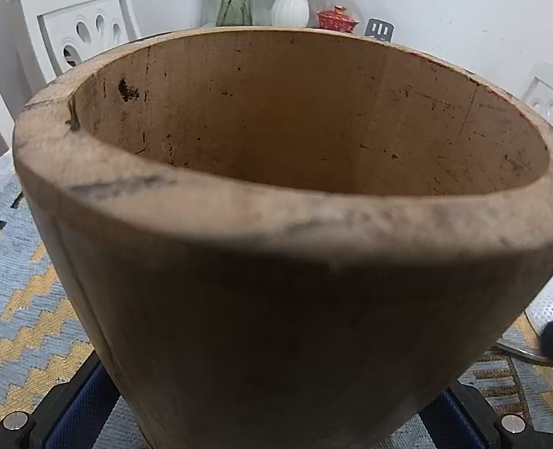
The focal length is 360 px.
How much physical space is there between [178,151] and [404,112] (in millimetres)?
61

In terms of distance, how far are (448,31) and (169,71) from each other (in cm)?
108.1

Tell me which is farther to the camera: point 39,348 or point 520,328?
point 520,328

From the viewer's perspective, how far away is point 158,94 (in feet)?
0.239

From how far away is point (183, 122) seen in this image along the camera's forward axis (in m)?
0.082

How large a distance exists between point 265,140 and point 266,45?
27 millimetres

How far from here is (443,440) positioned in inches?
2.95

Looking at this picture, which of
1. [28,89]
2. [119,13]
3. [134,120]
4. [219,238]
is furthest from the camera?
[119,13]

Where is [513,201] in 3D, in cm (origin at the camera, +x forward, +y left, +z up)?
(3.1, -2.4, 0.3)

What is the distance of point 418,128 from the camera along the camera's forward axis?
8.7 cm

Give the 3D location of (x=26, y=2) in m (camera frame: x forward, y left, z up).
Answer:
(0.293, 0.299, 0.281)

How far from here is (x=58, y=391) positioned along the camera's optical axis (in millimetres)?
71

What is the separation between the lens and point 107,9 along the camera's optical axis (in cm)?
51.1

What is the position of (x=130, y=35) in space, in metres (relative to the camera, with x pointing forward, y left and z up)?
(0.619, 0.295, 0.395)

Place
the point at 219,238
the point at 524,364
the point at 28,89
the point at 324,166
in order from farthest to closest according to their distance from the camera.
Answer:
the point at 28,89
the point at 524,364
the point at 324,166
the point at 219,238

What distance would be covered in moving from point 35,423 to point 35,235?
0.146 metres

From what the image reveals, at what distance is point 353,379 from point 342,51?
0.082 metres

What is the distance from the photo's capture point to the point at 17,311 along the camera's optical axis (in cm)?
13.4

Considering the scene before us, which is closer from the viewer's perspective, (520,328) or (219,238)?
(219,238)

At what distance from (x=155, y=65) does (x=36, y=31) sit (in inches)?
16.95

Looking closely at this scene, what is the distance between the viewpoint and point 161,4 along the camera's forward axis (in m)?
0.682

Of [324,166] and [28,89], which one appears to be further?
[28,89]

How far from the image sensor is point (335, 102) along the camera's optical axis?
98mm
